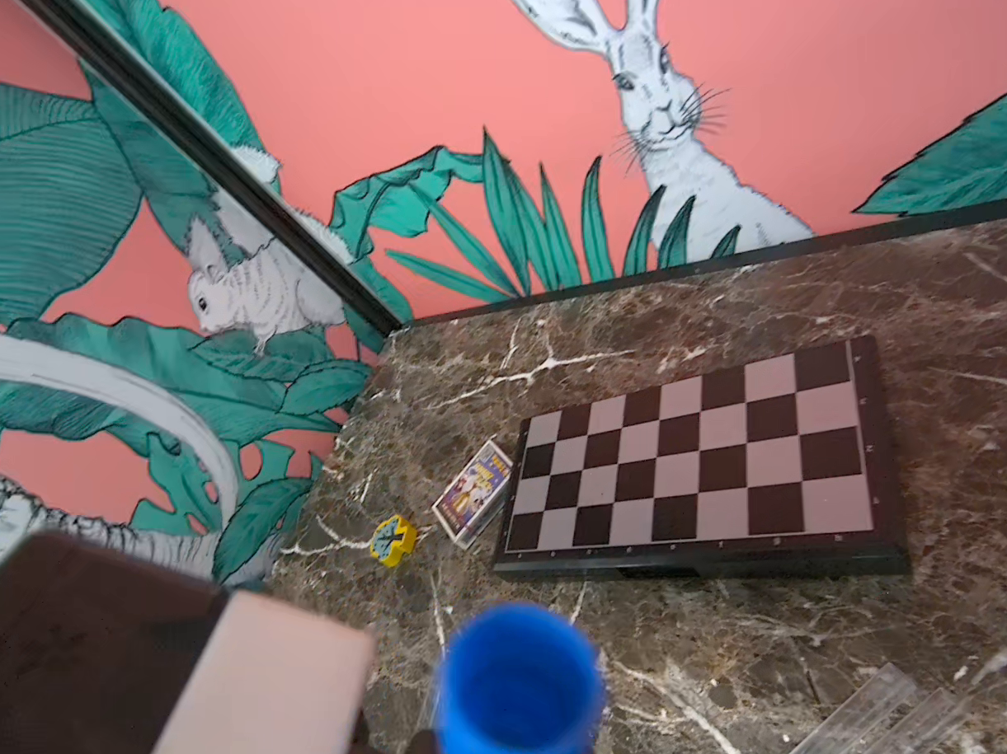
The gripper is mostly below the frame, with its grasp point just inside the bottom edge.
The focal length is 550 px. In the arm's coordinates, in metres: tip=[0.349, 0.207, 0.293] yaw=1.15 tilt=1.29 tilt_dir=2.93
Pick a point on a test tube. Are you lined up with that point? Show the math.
Test tube: at (888, 688)
Where the gripper would land, going straight down: (491, 752)
Error right in the picture ≈ 0.059 m
Error up in the picture ≈ 0.082 m
Picture right, in the arm's axes = (cos(yaw), sin(yaw)) = (cos(1.15), sin(1.15)) = (0.408, 0.913)
Picture up, in the arm's axes = (-sin(yaw), cos(yaw)) = (-0.913, 0.408)
Move = error right × picture right + error up × picture up = 0.059 × (0.408, 0.913) + 0.082 × (-0.913, 0.408) = (-0.051, 0.087) m
New position = tip + move = (0.349, 0.207) + (-0.051, 0.087) = (0.298, 0.294) m
Length of the move = √((-0.051)² + 0.087²) = 0.101 m
Lined up (within 0.02 m)? 0.101 ≥ 0.02, so no
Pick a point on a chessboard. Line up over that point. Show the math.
Chessboard: at (729, 472)
Where the gripper would land, going straight down: (491, 752)
Error right in the picture ≈ 0.023 m
Error up in the picture ≈ 0.213 m
Picture right, in the arm's axes = (cos(yaw), sin(yaw)) = (cos(1.15), sin(1.15)) = (0.408, 0.913)
Picture up, in the arm's axes = (-sin(yaw), cos(yaw)) = (-0.913, 0.408)
Move = error right × picture right + error up × picture up = 0.023 × (0.408, 0.913) + 0.213 × (-0.913, 0.408) = (-0.185, 0.108) m
New position = tip + move = (0.349, 0.207) + (-0.185, 0.108) = (0.164, 0.315) m
Length of the move = √((-0.185)² + 0.108²) = 0.214 m
Lined up before moving (within 0.02 m)? 0.214 ≥ 0.02, so no
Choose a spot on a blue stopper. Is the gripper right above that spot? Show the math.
Blue stopper: at (553, 702)
Where the gripper would land, going straight down: (491, 752)
Error right in the picture ≈ 0.032 m
Error up in the picture ≈ -0.008 m (as if seen from straight overhead; perspective puts the point's pixel above the landing spot)
Picture right, in the arm's axes = (cos(yaw), sin(yaw)) = (cos(1.15), sin(1.15)) = (0.408, 0.913)
Picture up, in the arm's axes = (-sin(yaw), cos(yaw)) = (-0.913, 0.408)
Move = error right × picture right + error up × picture up = 0.032 × (0.408, 0.913) + (-0.008) × (-0.913, 0.408) = (0.020, 0.026) m
New position = tip + move = (0.349, 0.207) + (0.020, 0.026) = (0.369, 0.233) m
Length of the move = √(0.020² + 0.026²) = 0.033 m
Lined up (within 0.02 m)? 0.033 ≥ 0.02, so no
